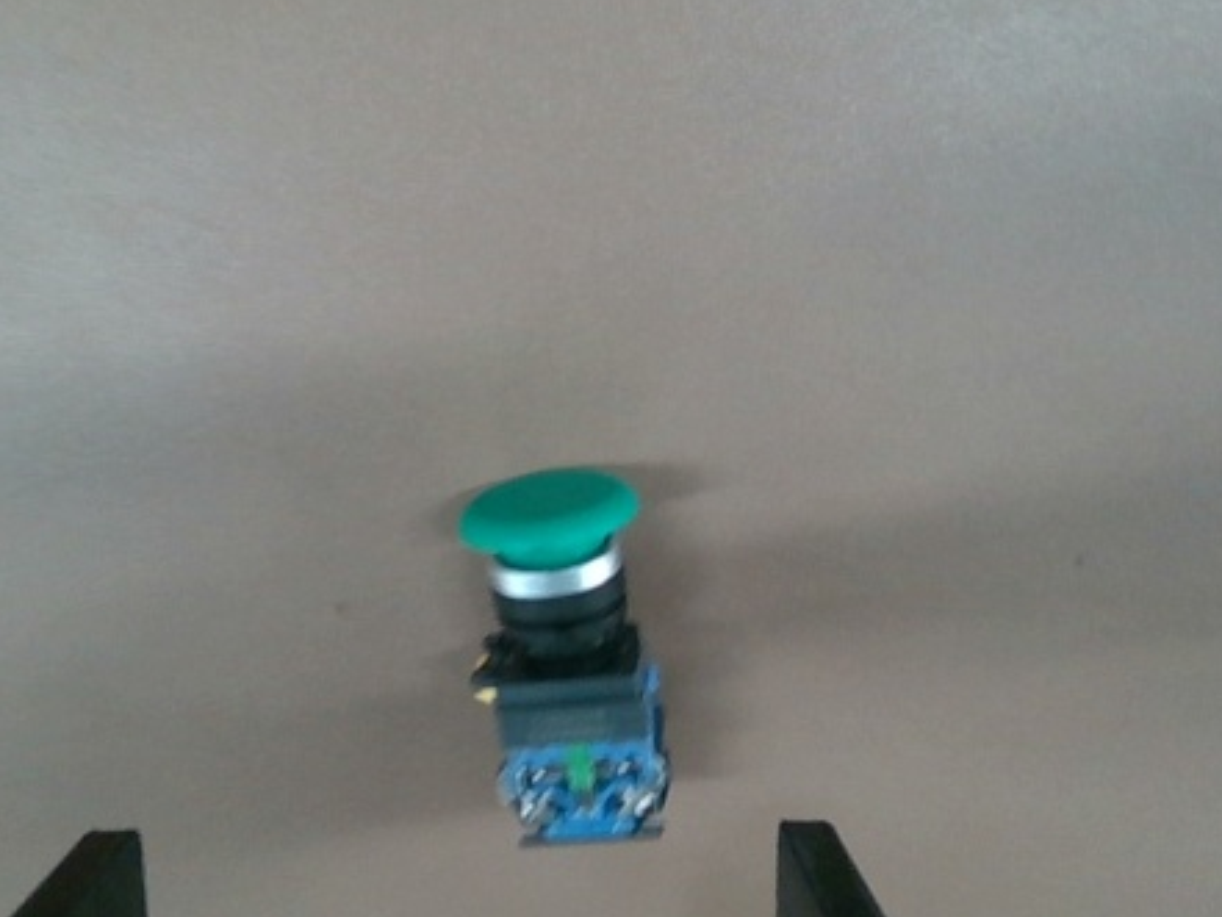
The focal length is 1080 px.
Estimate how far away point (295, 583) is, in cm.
25.9
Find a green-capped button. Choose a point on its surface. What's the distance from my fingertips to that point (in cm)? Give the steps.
Where the fingertips would meet: at (467, 850), depth ~ 16.4 cm
Green-capped button: at (555, 516), depth ~ 22.5 cm
Forward = object depth - fingertip depth = 22.5 - 16.4 = 6.1 cm
Right of the fingertips ~ 1.5 cm
Down from the fingertips ~ -4.7 cm
Distance = sqrt(forward**2 + right**2 + down**2) = sqrt(6.1**2 + 1.5**2 + (-4.7)**2) = 7.8 cm
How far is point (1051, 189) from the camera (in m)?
0.224
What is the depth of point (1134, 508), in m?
0.237
